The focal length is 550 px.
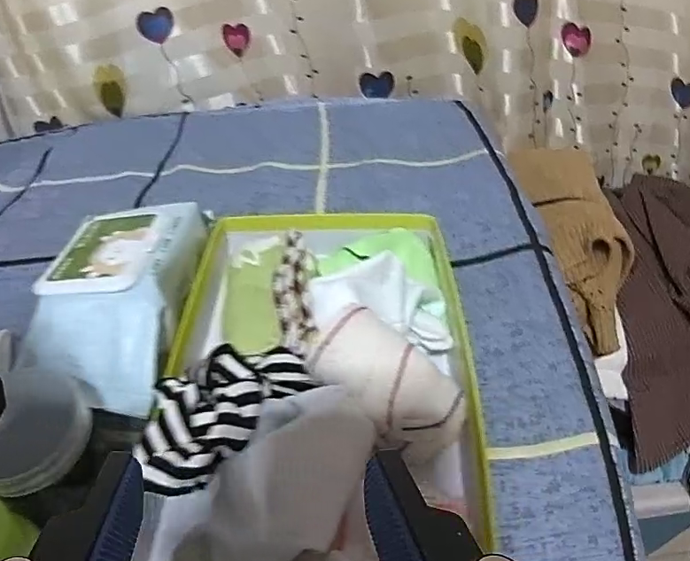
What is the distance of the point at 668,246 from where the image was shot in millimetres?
700

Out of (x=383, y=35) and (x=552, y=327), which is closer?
(x=552, y=327)

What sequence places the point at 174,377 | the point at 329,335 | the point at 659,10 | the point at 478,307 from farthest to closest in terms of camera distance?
the point at 659,10, the point at 478,307, the point at 174,377, the point at 329,335

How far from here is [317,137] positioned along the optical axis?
1.849ft

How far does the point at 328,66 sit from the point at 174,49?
0.20 metres

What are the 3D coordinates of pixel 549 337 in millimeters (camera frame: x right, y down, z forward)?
(126, 32, 315)

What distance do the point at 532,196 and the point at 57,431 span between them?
0.55 metres

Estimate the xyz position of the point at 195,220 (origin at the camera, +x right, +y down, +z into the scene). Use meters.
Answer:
(-0.098, -0.041, 0.351)

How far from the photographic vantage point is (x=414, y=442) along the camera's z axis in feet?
0.77

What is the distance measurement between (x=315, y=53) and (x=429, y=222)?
0.42 meters

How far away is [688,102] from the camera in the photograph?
0.70m

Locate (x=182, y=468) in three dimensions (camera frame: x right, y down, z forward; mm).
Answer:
(-60, 71, 191)

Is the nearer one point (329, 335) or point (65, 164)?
point (329, 335)

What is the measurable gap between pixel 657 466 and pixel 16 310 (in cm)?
72.0

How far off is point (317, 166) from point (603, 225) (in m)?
0.31

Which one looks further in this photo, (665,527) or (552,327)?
(665,527)

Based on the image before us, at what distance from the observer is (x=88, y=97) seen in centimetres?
65.7

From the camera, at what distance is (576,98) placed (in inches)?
28.17

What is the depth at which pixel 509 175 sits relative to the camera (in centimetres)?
47.0

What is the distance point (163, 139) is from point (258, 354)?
0.40m

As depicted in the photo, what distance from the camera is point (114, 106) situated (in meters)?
0.65

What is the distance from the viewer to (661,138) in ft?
2.47

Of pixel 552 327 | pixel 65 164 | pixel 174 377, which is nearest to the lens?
pixel 174 377
